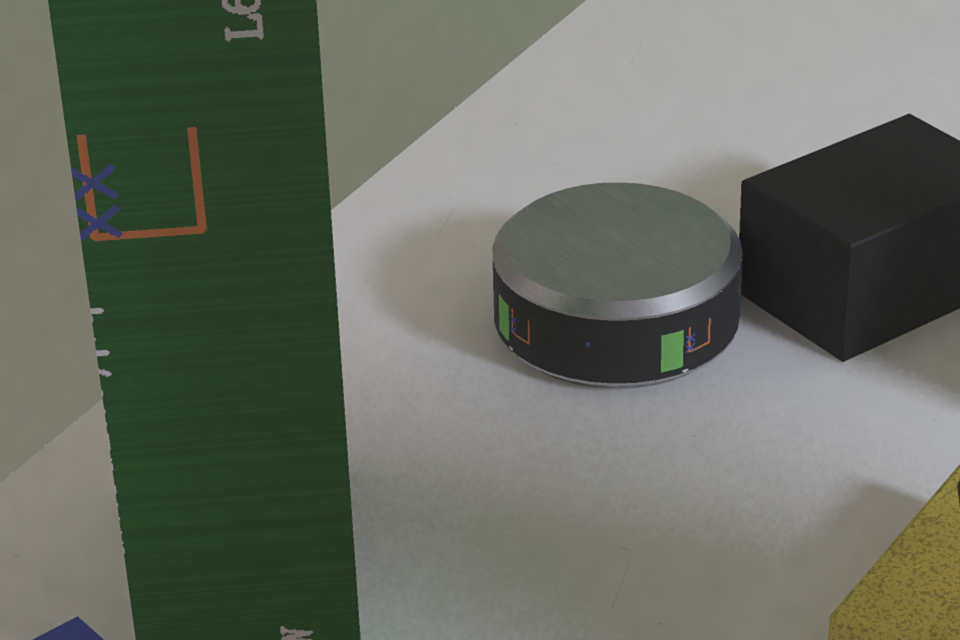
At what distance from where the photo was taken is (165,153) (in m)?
0.481

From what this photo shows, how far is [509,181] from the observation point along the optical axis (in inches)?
36.14

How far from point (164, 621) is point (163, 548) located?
0.070 ft

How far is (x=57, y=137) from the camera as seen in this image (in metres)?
2.847

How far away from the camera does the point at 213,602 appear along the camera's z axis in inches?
21.47

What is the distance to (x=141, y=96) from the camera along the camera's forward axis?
47.3cm

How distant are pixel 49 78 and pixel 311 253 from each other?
254.2cm

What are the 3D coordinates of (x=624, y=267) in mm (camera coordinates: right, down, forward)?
(48, -18, 799)

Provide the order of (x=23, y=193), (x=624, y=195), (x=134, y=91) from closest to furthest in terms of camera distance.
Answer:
(x=134, y=91)
(x=624, y=195)
(x=23, y=193)

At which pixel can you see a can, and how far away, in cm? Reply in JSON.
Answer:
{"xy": [617, 285], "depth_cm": 79.0}

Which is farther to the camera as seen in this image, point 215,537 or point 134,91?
point 215,537

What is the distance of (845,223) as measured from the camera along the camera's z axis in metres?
0.796

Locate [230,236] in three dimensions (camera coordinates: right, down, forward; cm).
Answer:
(-5.1, -1.7, 49.3)

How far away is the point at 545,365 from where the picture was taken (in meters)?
0.801

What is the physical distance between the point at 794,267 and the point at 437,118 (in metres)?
2.067

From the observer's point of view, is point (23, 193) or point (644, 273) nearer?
point (644, 273)

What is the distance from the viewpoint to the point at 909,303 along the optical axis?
81.7 cm

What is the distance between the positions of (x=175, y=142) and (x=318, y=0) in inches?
105.92
